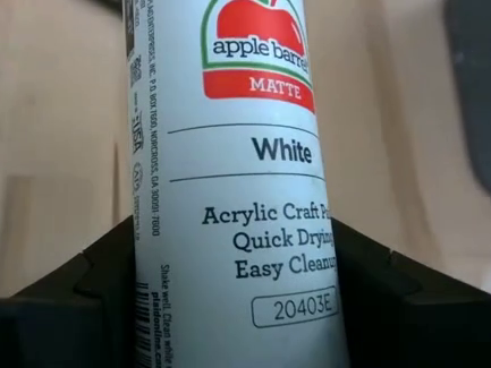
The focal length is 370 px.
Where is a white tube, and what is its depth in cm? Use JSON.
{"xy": [238, 297], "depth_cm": 6.3}
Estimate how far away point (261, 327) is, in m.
0.062
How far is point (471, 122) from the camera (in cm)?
16.4
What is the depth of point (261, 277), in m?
0.064
